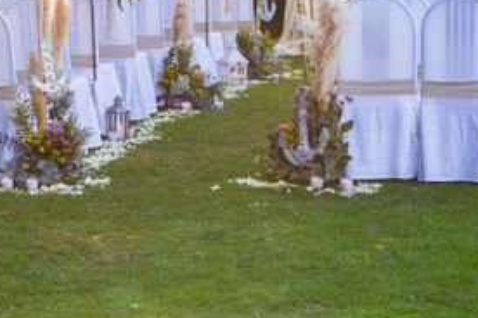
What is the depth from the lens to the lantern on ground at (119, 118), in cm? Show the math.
Edges: (117, 95), (118, 140)
Physical span across the view ≈ 30.7 cm
Span in pixels = √((118 − 117)² + (140 − 95)²) = 45 px
Focal length ≈ 1350 px
Depth = focal length × physical span ÷ span in pixels = 1350 × 30.7 ÷ 45 = 921.0 cm
